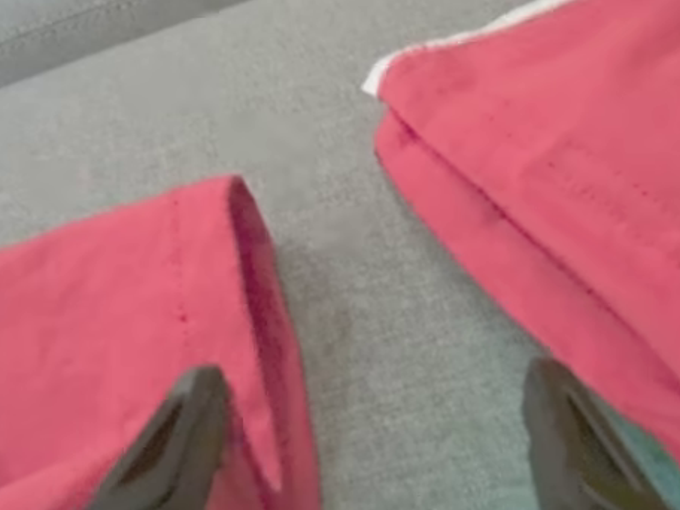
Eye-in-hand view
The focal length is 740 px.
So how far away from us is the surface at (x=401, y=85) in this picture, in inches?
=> 6.7 in
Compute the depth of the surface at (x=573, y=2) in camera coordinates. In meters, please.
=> 0.176 m
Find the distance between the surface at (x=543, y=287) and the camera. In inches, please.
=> 4.8 in
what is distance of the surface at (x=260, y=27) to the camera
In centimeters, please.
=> 27.2 cm
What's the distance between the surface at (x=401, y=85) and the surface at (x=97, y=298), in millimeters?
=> 81 mm
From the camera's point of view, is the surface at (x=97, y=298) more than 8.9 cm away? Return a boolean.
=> true
